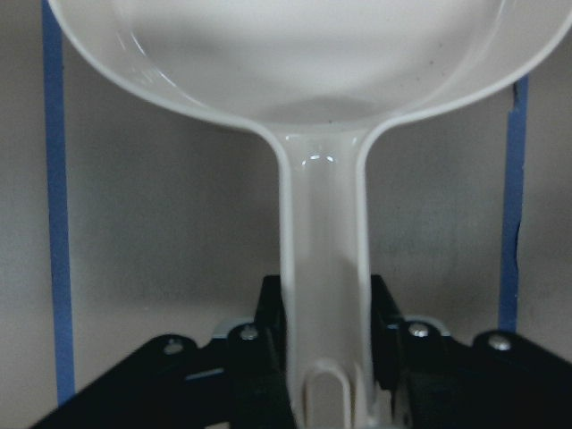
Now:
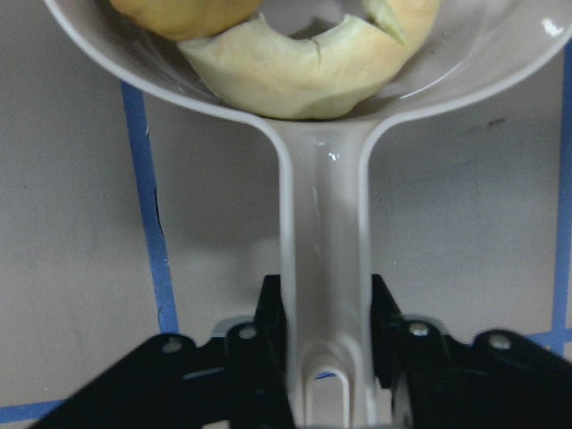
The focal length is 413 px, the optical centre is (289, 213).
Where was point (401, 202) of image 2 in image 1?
out of view
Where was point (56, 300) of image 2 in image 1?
hidden
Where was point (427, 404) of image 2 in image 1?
on the gripper
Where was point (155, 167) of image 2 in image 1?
[526, 202]
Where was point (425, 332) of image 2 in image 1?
on the gripper
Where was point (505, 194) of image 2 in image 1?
out of view
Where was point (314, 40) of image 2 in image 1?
out of view
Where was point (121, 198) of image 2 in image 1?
[491, 230]
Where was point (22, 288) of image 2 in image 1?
hidden
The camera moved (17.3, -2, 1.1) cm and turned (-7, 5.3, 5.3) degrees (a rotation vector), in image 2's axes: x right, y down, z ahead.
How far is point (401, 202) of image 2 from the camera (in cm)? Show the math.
Same point in image 1: out of view, so can't triangulate
Depth ~ 23.3 cm
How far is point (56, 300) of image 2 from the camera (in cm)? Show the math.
Same point in image 1: hidden, so can't triangulate
Depth ~ 21.7 cm
